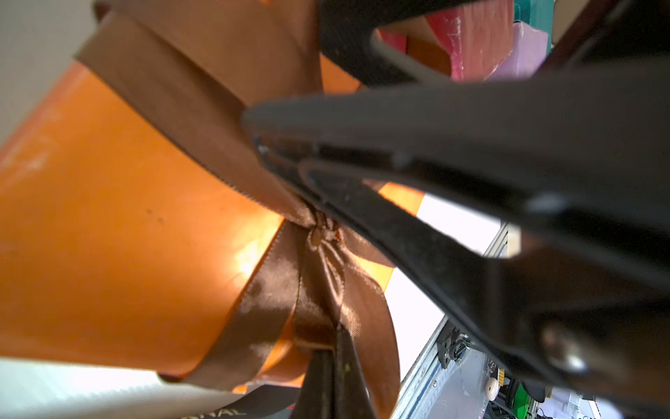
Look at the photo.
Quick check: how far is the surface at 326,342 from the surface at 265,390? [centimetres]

12.2 cm

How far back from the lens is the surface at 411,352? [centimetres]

33.3 cm

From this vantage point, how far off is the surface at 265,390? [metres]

0.170 m

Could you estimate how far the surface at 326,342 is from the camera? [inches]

3.5 in

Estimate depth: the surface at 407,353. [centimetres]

32.5 cm

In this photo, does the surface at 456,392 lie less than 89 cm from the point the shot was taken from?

yep

